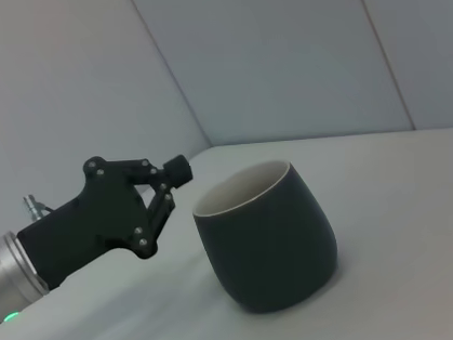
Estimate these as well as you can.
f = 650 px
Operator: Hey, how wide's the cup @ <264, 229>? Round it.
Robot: roughly 9 cm
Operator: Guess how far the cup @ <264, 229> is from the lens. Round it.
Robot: 45 cm from the camera.
